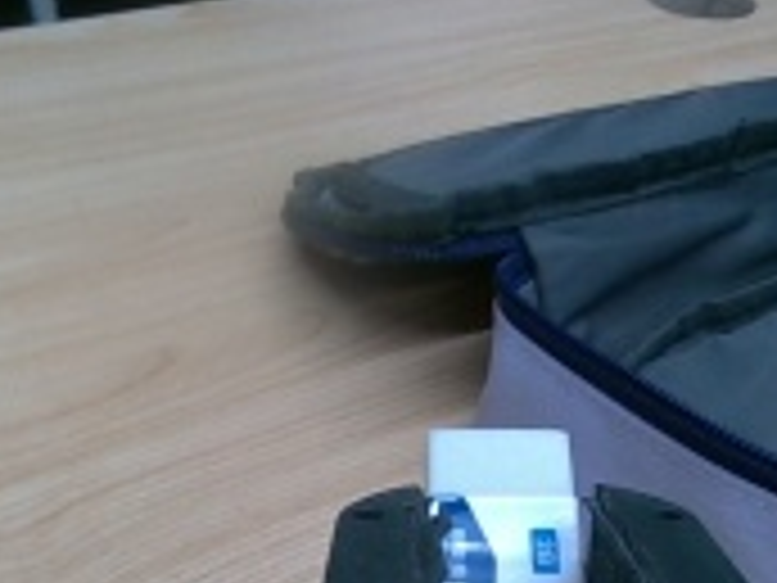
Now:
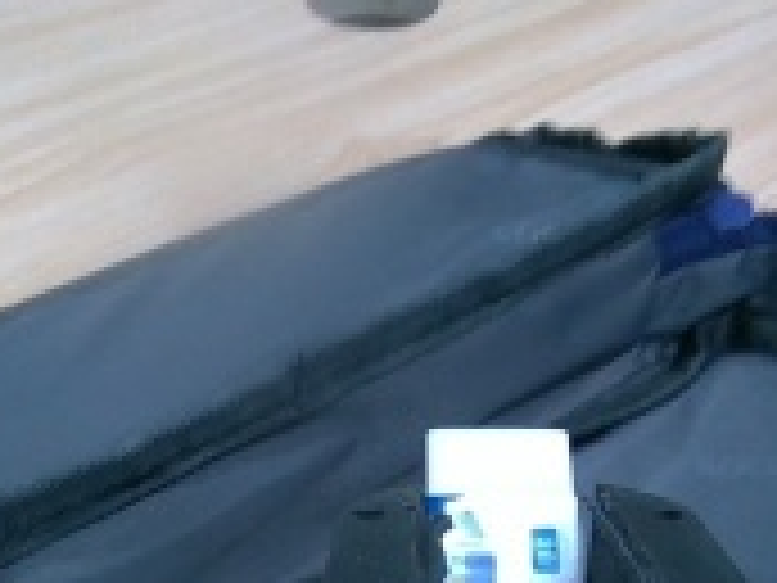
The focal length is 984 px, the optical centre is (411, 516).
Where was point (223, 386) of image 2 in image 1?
[683, 138]
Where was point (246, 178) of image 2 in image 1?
[611, 98]
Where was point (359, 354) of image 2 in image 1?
[774, 138]
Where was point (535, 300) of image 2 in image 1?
out of view
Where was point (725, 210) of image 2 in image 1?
out of view
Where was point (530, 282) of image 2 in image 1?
out of view
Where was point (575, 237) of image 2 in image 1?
out of view
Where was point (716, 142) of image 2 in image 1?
out of view
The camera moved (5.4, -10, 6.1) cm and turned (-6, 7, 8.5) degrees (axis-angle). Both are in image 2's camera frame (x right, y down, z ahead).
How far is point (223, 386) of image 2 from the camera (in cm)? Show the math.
Same point in image 1: (683, 138)
Lens distortion: small
Corrected for the turn = (683, 138) rotated by (6, -7, -8.5) degrees = (500, -4)
Parallax in y = -4 − 386 = -390 px
Pixels from centre = -4 − 516 = -520 px
Depth = (focal length × move down − pixels from centre × move ahead) / parallax = (984 × (-10) − (-520) × 6.1) / (-390) = (-9840 − (-3172)) / (-390) = -6668 / (-390) = 17.1 cm
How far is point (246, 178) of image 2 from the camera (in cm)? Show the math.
Same point in image 1: (611, 98)
Lens distortion: small
Corrected for the turn = (611, 98) rotated by (6, -7, -8.5) degrees = (422, -40)
Parallax in y = -40 − 178 = -218 px
Pixels from centre = -40 − 516 = -556 px
Depth = (focal length × move down − pixels from centre × move ahead) / parallax = (984 × (-10) − (-556) × 6.1) / (-218) = (-9840 − (-3391.6)) / (-218) = -6448.4 / (-218) = 29.6 cm
